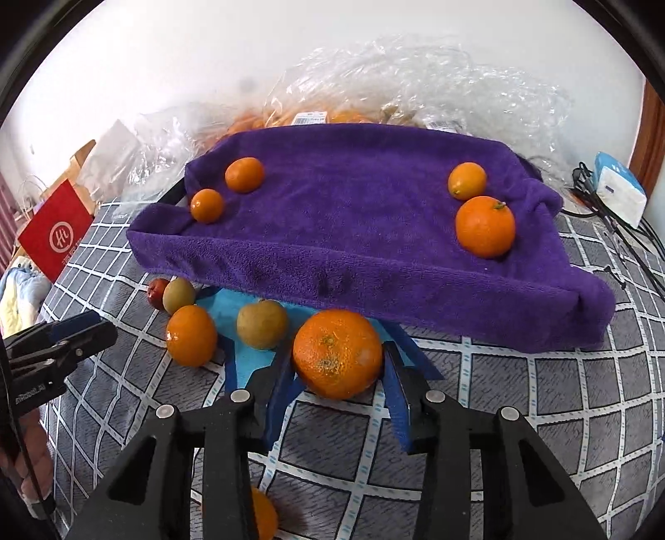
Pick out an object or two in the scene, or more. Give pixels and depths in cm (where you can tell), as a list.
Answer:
- red paper bag (54,232)
- purple towel (357,232): 17.5 cm
- large orange (337,353): 9.8 cm
- white-blue box (619,191)

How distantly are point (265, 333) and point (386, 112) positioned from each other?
12.67 inches

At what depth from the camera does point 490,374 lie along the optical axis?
10.9cm

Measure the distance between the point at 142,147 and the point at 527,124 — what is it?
0.578m

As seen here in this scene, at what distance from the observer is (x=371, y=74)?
10.80 inches

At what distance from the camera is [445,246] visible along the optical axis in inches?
6.23

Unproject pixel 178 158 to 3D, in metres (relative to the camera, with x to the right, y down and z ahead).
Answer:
(-0.224, -0.174, 0.278)

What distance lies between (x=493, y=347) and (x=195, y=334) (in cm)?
16.0

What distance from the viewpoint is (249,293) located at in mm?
153

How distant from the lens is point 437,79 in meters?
0.249

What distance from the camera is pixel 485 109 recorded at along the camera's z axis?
0.785ft

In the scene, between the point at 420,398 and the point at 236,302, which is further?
the point at 236,302

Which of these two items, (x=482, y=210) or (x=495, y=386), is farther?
(x=482, y=210)

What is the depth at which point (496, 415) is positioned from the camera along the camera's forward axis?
2.51 inches

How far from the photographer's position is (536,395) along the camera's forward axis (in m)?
0.096

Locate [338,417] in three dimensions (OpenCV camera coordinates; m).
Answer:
(0.000, 0.063, 0.108)

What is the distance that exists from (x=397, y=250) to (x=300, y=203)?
9.3 centimetres

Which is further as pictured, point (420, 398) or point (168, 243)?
point (168, 243)
